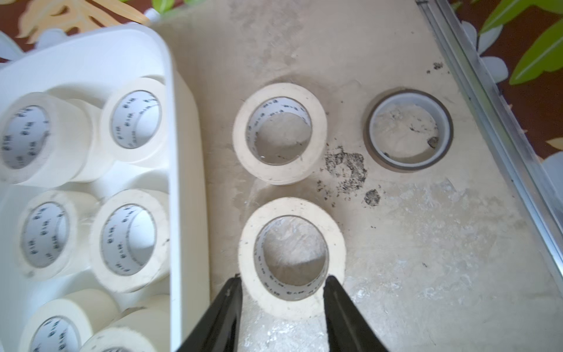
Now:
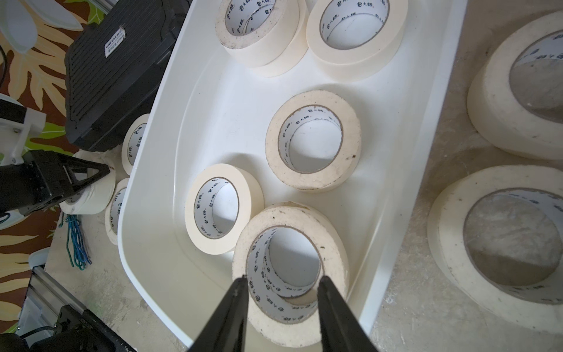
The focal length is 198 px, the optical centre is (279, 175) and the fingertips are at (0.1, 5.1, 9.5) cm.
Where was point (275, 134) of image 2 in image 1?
[96, 246]
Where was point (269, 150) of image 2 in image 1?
[94, 265]
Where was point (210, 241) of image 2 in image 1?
out of view
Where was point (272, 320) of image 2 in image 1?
out of view
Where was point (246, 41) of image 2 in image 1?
[28, 172]
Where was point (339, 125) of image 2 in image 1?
[150, 216]
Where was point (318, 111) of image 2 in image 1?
[134, 207]
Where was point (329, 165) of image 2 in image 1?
[151, 256]
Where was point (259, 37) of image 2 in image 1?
[40, 165]
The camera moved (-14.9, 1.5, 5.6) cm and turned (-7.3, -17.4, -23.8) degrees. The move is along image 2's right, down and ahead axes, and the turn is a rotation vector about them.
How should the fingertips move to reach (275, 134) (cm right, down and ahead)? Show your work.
In image 1: (96, 246)
Lens distortion: small
With the camera's turn undone = (96, 246) rotated by (7.3, 17.4, 23.8) degrees = (181, 156)
Parallax in x = 181 − 275 = -94 px
Pixels from centre = 181 − 279 = -98 px
Depth = (focal length × move right − pixels from centre × move ahead) ÷ parallax = (198 × (-14.9) − (-98) × 5.6) ÷ (-94) = (-2950.2 − (-548.8)) ÷ (-94) = -2401.4 ÷ (-94) = 25.5 cm
Right of the camera ≈ -0.6 cm
Down from the camera ≈ -5.0 cm
Offset = (right, down, depth) − fingertips = (-0.6, -5.0, 25.5) − (0.1, 5.1, 9.5) = (-0.7, -10.1, 16.0) cm
Between the fingers? no
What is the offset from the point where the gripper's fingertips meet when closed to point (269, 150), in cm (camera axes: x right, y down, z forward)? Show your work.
In image 1: (94, 265)
Lens distortion: small
With the camera's turn undone = (94, 265) rotated by (7.3, 17.4, 23.8) degrees = (175, 170)
Parallax in x = 175 − 269 = -94 px
Pixels from centre = 175 − 279 = -104 px
Depth = (focal length × move right − pixels from centre × move ahead) ÷ parallax = (198 × (-14.9) − (-104) × 5.6) ÷ (-94) = (-2950.2 − (-582.4)) ÷ (-94) = -2367.8 ÷ (-94) = 25.2 cm
Right of the camera ≈ -1.4 cm
Down from the camera ≈ -3.0 cm
Offset = (right, down, depth) − fingertips = (-1.4, -3.0, 25.2) − (0.1, 5.1, 9.5) = (-1.5, -8.1, 15.7) cm
Between the fingers? no
